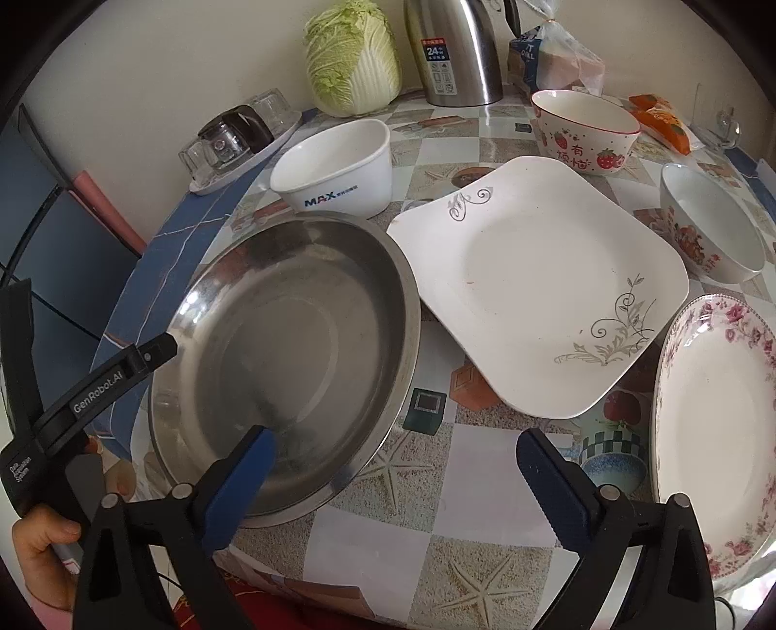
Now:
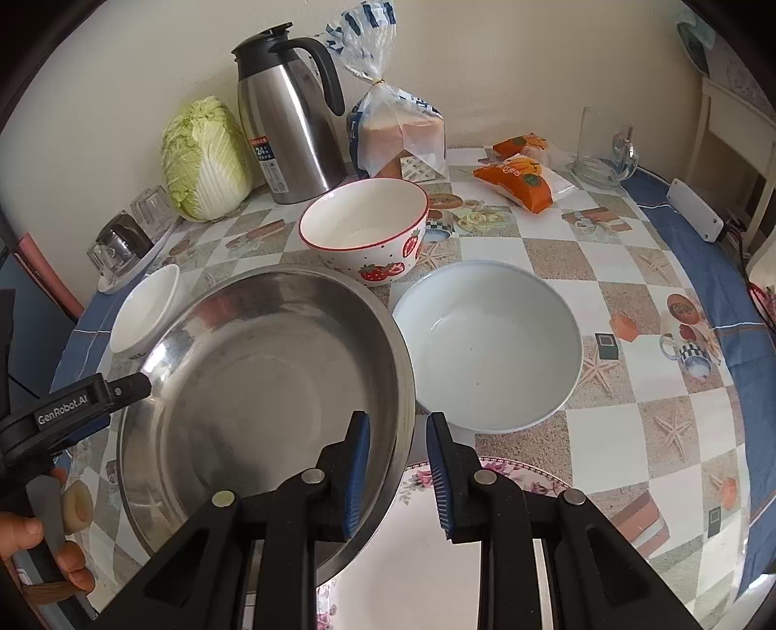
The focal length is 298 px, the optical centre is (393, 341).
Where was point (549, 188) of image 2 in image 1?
[688, 139]
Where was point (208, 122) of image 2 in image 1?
[370, 17]
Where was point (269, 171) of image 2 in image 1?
[439, 72]
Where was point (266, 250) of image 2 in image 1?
[457, 134]
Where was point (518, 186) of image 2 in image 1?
[668, 131]
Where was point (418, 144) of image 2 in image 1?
[587, 78]
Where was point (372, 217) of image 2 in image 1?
hidden
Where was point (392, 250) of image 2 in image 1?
[627, 143]
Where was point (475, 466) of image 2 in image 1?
on the gripper
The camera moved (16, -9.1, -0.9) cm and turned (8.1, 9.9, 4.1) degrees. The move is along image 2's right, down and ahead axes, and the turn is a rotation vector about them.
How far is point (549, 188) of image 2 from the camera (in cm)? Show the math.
Same point in image 1: (688, 139)
Lens distortion: too large to triangulate
Estimated depth ≈ 27.6 cm
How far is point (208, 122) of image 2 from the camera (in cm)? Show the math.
Same point in image 1: (370, 17)
Lens distortion: too large to triangulate
Estimated depth ≈ 27.3 cm
